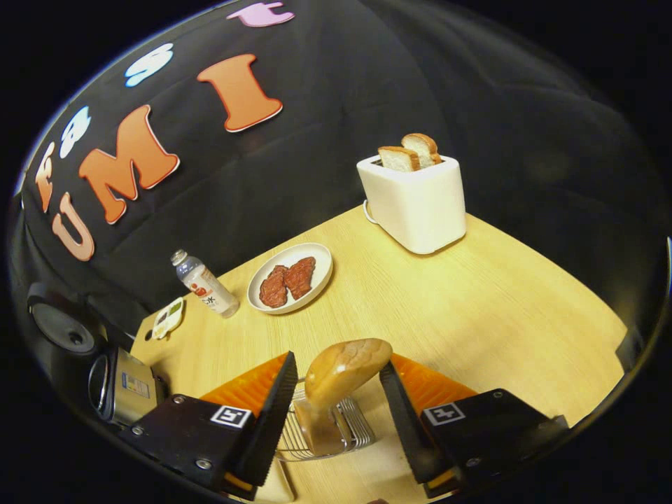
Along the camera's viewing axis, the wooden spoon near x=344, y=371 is 100 mm out.
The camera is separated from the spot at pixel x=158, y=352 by 430 mm.
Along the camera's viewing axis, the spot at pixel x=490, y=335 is 208 mm out.
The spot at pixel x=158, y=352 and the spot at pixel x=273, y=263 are 482 mm apart.
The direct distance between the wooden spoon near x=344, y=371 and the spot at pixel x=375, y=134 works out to 643 mm.
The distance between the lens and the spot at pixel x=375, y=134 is 547 mm.
